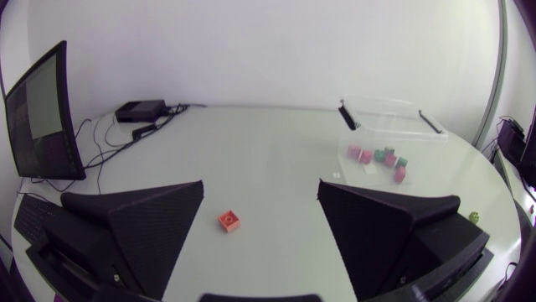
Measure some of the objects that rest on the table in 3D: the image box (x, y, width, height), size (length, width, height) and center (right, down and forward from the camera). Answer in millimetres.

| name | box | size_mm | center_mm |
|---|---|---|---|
| orange toy block | [219, 211, 21, 21] | [37, 32, 24] | [-75, 141, 350] |

